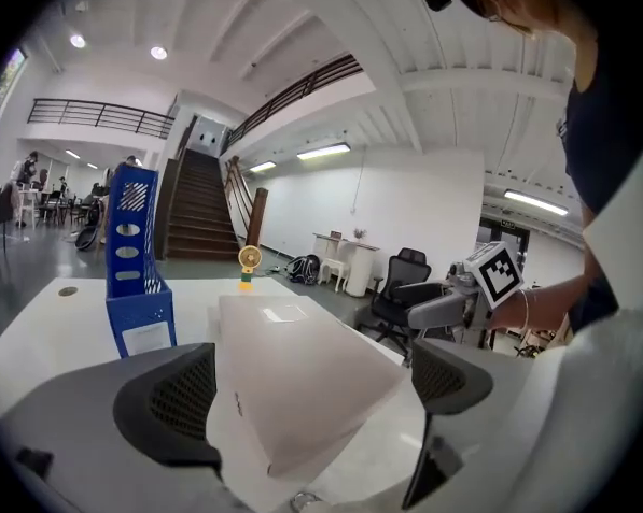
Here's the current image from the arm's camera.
Input: Would you say the point at x=287, y=230 sits under 550 cm away from the camera? True or false?
Output: True.
Input: I need to know which is nearer the camera, the point at x=180, y=247 or the point at x=219, y=351.
Output: point at x=219, y=351
Input: how about the point at x=309, y=381, is it farther than 10 cm from the camera
True or false?
Output: True.
Input: Find the distance between the point at x=196, y=336 and the camera. In cm, please.
Output: 25
Input: What's the distance between the point at x=335, y=290 and the point at x=180, y=247? In cm, please.
Output: 246
Input: distance from camera to the point at x=335, y=290? In cm, please.
Output: 235
